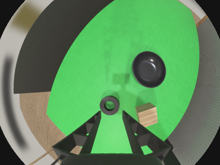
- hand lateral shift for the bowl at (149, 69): right by 12 cm
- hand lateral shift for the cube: right by 9 cm
